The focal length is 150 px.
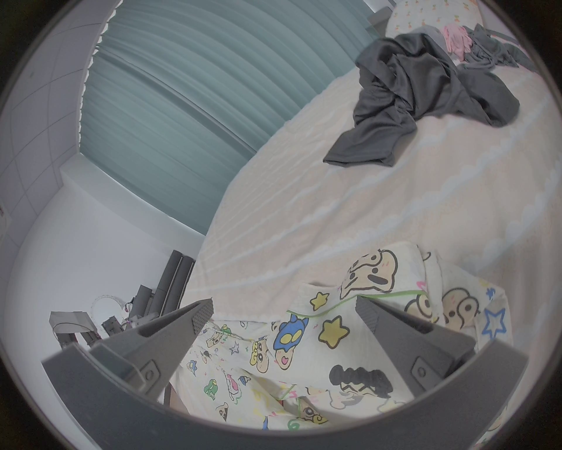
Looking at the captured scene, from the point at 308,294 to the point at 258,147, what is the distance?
1.467 m

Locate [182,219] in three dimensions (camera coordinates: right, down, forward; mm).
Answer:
(-1514, -92, 2079)

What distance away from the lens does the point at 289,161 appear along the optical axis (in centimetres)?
46.2

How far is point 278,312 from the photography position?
0.645 feet

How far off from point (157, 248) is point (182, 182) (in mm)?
1060

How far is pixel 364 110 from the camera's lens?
0.217 m

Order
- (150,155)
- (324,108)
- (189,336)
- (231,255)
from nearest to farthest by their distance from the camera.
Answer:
(189,336) → (231,255) → (324,108) → (150,155)

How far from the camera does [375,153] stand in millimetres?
179

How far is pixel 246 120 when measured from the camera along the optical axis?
115.7cm

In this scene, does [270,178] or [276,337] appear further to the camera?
[270,178]

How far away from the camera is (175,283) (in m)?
1.712

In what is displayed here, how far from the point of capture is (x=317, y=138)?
39.4cm

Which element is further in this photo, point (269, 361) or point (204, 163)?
point (204, 163)

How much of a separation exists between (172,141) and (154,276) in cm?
174.0

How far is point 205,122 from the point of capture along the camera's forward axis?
1149 millimetres

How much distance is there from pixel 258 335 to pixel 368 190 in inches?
10.31

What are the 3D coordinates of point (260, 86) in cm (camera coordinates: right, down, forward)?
(-15.8, -110.8, 94.3)

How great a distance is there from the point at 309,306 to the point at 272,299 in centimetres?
8.9

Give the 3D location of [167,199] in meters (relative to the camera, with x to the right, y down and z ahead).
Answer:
(-1.571, -0.359, 1.787)

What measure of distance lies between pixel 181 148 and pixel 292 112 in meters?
1.173

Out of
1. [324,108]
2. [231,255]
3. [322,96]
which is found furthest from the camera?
[322,96]

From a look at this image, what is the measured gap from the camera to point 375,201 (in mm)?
167
